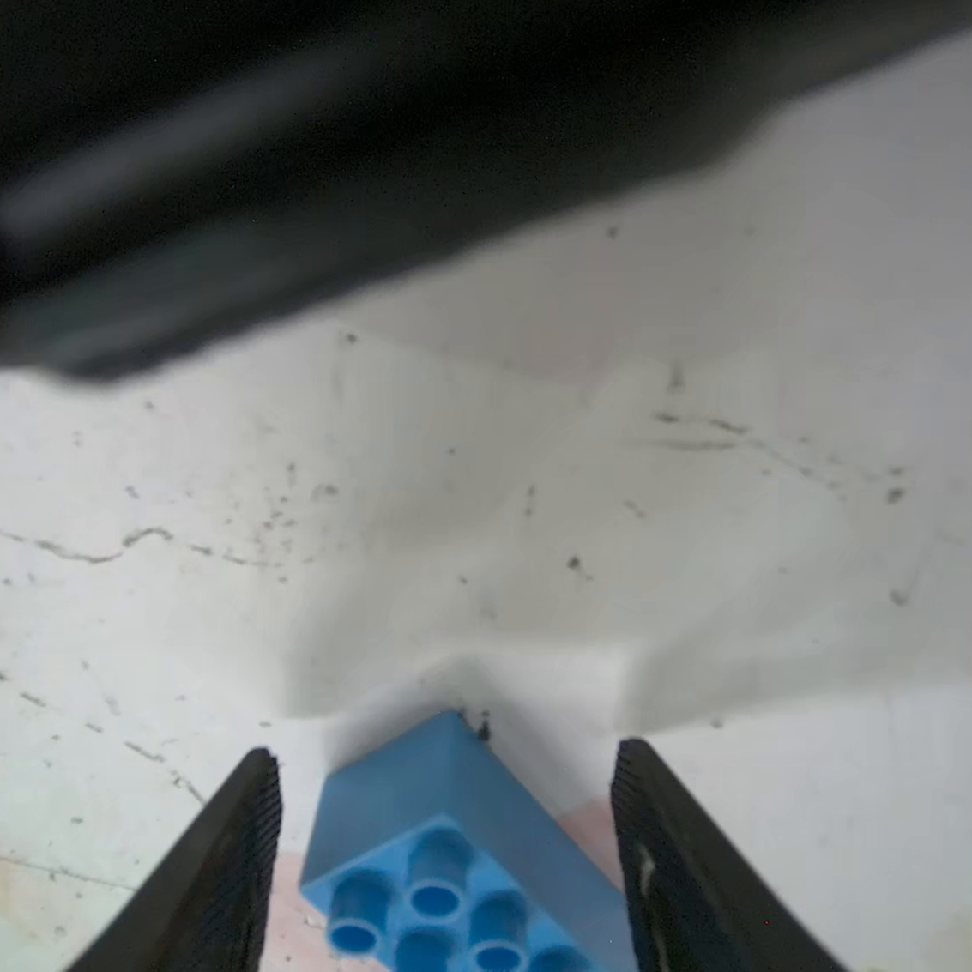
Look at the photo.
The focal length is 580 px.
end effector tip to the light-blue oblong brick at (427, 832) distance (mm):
8
